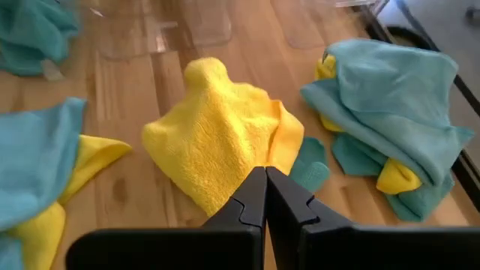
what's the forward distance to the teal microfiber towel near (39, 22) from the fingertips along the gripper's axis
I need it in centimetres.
About 27.2 centimetres

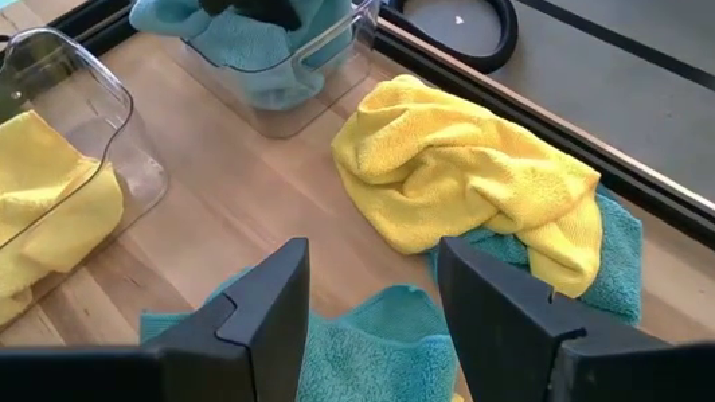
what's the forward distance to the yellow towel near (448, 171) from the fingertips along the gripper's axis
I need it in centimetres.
About 24.5 centimetres

